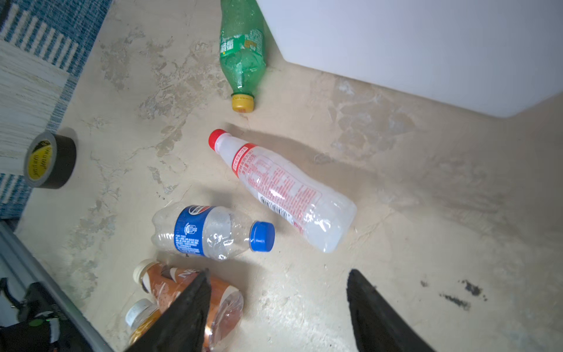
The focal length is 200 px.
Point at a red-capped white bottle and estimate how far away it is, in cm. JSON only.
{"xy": [319, 210], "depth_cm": 17.9}
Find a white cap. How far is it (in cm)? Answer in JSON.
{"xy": [147, 263], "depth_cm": 27.6}
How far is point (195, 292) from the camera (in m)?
0.081
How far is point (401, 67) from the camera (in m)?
0.190
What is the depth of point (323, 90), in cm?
26.0
